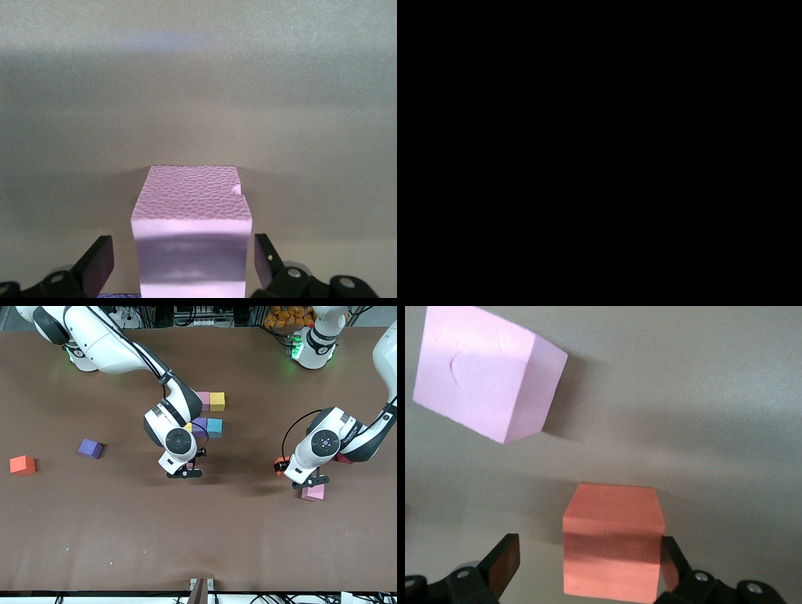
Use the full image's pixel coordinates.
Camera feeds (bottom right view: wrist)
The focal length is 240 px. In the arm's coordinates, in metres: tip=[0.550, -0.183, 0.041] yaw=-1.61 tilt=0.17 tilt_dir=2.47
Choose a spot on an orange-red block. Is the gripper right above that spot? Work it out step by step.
Orange-red block: at (612, 542)
Going straight down, the gripper lands at: (590, 548)
Gap right in the picture ~ 0.015 m
Gap up in the picture ~ 0.014 m
Picture right, in the arm's axes = (cos(yaw), sin(yaw)) = (cos(-1.61), sin(-1.61)) = (-0.039, -0.999)
Picture up, in the arm's axes = (-sin(yaw), cos(yaw)) = (0.999, -0.039)
Move = gap right * picture right + gap up * picture up = 0.015 * (-0.039, -0.999) + 0.014 * (0.999, -0.039) = (0.013, -0.016) m
New position = tip + move = (0.550, -0.183) + (0.013, -0.016) = (0.563, -0.199) m
Distance to move = sqrt(0.013**2 + (-0.016)**2) = 0.021 m
Lined up (within 0.02 m)? 0.021 >= 0.02, so no
